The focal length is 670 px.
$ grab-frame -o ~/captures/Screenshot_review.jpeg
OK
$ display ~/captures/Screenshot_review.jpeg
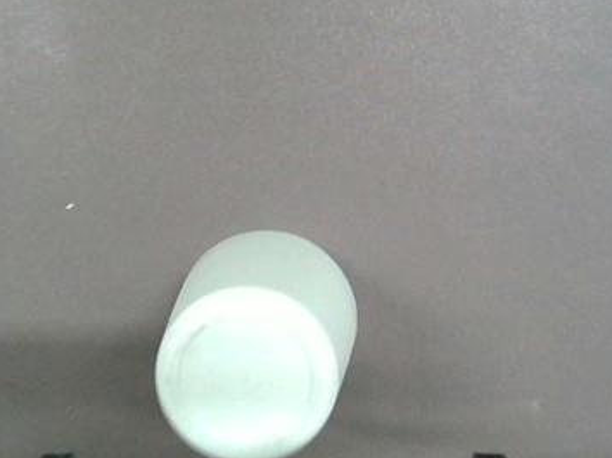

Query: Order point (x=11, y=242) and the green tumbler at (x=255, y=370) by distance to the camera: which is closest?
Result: the green tumbler at (x=255, y=370)
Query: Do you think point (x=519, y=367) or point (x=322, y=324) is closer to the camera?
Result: point (x=322, y=324)
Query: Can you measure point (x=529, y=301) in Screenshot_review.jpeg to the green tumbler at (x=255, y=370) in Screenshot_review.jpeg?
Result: 0.150m
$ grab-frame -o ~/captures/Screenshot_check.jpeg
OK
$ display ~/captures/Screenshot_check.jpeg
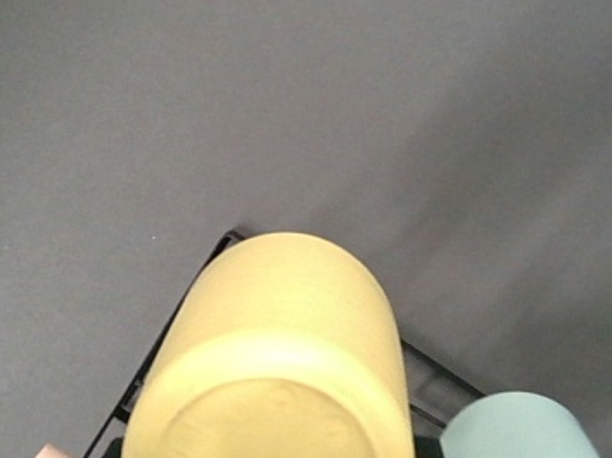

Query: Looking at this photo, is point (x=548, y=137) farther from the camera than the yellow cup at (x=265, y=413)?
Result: yes
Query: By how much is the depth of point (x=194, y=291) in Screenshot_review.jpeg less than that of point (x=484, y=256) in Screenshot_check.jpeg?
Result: 0.170m
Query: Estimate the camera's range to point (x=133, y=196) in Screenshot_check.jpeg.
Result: 0.375m
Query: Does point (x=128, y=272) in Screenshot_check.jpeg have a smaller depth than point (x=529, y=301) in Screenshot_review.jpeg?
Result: no
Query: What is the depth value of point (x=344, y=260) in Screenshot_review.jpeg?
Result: 0.285m
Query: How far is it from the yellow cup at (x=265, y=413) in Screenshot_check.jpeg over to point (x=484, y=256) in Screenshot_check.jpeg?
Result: 0.274m
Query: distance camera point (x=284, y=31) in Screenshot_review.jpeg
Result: 0.277m
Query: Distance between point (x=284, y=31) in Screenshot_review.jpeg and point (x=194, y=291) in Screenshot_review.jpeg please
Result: 0.124m
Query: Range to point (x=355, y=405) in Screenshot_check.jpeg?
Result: 0.127m
